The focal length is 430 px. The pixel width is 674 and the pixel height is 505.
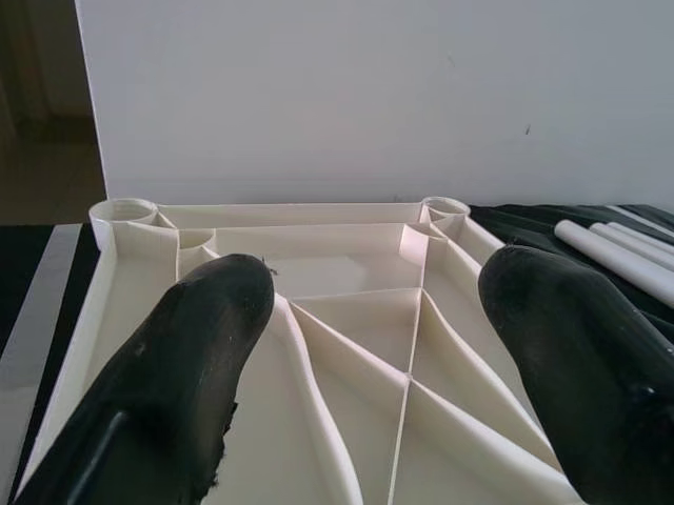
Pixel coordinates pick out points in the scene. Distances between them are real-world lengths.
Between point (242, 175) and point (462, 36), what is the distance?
1.045ft

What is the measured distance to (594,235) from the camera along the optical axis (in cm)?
51.8

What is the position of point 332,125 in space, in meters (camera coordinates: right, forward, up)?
(-0.012, 0.515, 0.149)

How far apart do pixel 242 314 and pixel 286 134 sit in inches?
17.42

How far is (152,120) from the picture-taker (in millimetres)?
444

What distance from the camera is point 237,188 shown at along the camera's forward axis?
0.507 meters

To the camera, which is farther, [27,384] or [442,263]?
[442,263]

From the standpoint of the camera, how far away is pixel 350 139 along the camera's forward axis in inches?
20.89

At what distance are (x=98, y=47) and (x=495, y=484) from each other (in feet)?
1.554

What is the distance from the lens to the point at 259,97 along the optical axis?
18.55 inches

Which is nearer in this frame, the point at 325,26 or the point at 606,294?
the point at 606,294

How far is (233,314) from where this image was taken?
80 millimetres

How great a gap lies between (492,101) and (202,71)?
0.377 m

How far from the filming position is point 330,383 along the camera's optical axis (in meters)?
0.251

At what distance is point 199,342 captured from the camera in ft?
0.221

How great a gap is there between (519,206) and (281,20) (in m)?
0.438

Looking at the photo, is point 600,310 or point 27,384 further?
point 27,384

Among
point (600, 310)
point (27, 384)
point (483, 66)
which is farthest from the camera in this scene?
point (483, 66)

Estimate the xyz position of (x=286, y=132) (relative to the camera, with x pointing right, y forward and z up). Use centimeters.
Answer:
(-6.4, 49.9, 13.7)

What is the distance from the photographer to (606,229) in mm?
559

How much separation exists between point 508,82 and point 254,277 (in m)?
0.591

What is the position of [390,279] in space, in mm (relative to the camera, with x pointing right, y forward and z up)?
(44, 395, -27)

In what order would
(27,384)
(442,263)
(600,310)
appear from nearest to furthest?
(600,310) → (27,384) → (442,263)
